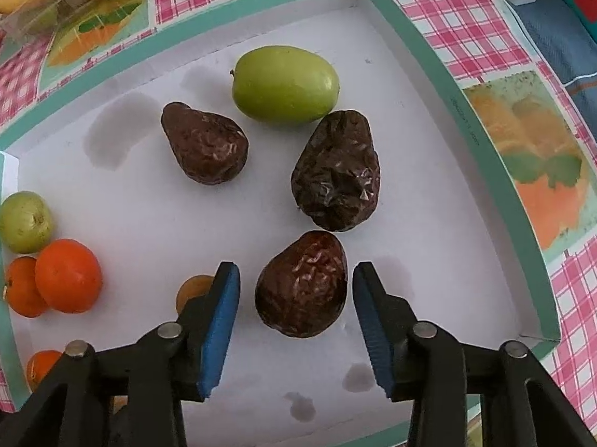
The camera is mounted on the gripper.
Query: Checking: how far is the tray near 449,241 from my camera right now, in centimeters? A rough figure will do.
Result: Estimated at 14 cm.
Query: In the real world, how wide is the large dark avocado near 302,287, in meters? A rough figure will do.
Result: Around 0.04 m across.
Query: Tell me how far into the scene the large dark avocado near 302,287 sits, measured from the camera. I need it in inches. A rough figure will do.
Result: Maybe 4 in.
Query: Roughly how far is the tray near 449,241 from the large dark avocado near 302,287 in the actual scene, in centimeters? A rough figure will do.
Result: Somewhere around 8 cm.
